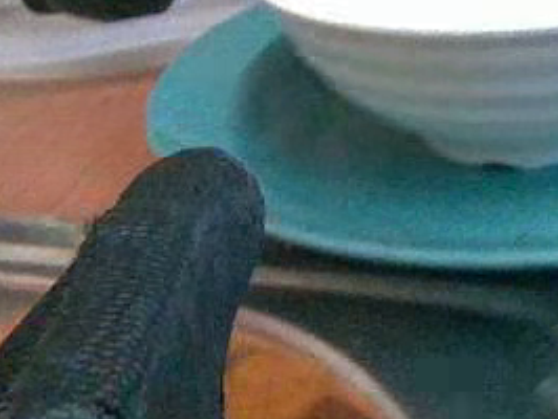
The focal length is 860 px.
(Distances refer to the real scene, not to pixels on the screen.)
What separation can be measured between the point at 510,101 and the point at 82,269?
0.496 ft

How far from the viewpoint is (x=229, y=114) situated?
0.914ft

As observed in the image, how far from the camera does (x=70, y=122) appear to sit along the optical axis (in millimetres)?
386

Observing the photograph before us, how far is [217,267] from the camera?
8.4cm

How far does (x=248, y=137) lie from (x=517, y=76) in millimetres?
100

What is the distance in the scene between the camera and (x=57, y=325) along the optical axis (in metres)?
0.069

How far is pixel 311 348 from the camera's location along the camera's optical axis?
0.222 metres

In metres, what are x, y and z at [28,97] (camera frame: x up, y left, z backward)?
(0.055, 0.122, -0.420)

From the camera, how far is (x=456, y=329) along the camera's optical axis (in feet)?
0.695

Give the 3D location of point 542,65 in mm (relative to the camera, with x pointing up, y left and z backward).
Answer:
(33, -61, -190)

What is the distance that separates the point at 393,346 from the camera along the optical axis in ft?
0.701

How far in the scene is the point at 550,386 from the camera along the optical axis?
191 mm

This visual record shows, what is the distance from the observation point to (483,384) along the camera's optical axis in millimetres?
197

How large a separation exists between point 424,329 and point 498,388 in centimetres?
2.6

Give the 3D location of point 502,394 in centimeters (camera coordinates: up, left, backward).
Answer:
(-4.2, -5.1, -19.3)
